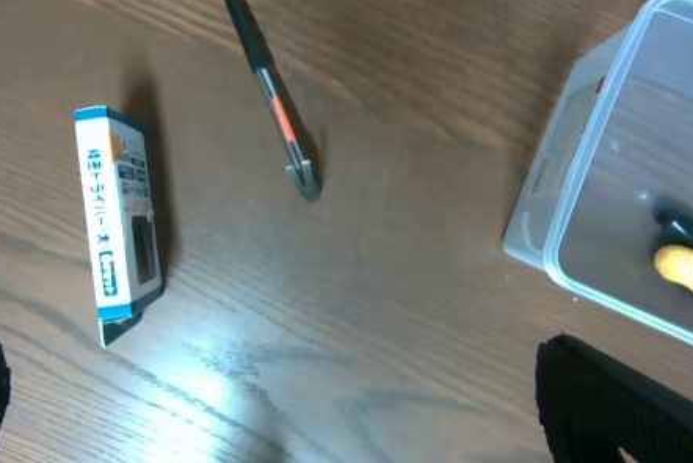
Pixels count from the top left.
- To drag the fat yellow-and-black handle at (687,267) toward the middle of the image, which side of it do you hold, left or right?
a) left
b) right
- a
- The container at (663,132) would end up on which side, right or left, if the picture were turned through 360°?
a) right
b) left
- a
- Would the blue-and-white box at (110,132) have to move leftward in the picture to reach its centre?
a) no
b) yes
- a
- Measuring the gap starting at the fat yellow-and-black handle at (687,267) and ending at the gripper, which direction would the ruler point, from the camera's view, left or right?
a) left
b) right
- a
